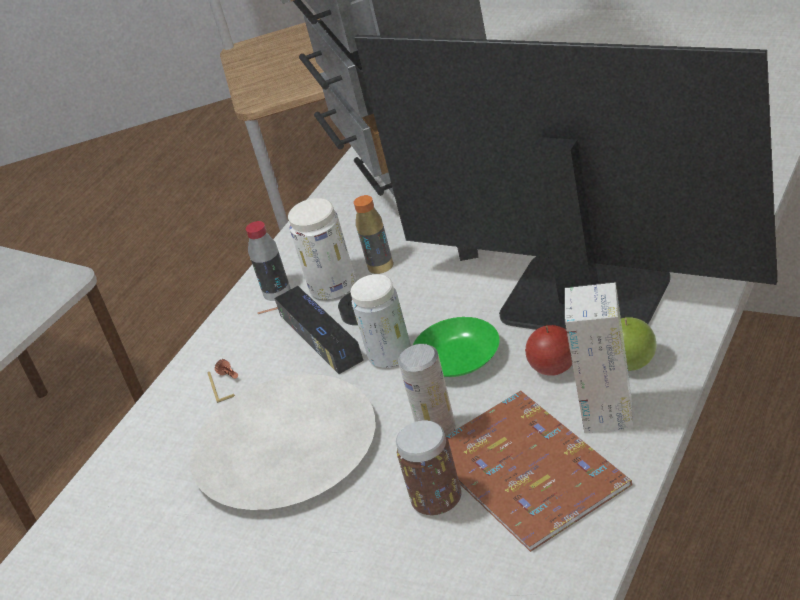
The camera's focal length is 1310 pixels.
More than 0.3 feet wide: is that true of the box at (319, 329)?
nope
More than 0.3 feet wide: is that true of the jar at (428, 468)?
nope
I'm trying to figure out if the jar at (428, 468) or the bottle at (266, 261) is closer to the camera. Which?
the jar
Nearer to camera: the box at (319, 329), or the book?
the book
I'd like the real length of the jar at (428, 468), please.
approx. 0.4 feet
